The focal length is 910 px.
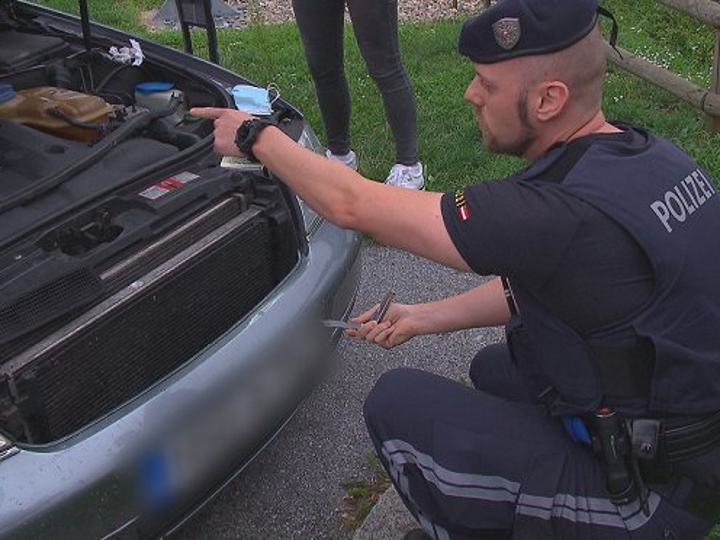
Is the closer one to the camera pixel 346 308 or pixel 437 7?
pixel 346 308

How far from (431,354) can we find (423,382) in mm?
1122

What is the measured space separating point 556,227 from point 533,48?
36cm

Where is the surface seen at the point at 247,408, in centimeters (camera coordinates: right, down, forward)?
(-27, 34, 222)

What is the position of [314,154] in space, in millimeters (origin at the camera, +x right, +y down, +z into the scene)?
(-100, -252, 1986)

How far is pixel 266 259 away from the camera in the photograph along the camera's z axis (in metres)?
2.53

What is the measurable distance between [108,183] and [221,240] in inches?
13.8

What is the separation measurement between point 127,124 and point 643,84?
3967 mm

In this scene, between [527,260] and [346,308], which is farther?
[346,308]

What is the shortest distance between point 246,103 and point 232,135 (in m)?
0.77

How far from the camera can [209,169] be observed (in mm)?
2565

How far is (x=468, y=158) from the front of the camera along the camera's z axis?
4627mm

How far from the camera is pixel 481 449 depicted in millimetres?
1952

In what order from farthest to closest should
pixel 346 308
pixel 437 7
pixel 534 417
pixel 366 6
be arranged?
pixel 437 7
pixel 366 6
pixel 346 308
pixel 534 417

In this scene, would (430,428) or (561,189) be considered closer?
(561,189)

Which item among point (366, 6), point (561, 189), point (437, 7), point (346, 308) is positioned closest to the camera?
point (561, 189)

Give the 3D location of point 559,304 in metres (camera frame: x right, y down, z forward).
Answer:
(0.39, 0.07, 1.78)

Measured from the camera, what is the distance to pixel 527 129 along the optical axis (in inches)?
73.0

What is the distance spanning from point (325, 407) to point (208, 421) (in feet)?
3.07

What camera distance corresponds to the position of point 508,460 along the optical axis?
76.2 inches

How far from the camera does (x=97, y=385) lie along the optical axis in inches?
81.1

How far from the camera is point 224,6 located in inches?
265

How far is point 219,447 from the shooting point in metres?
2.15
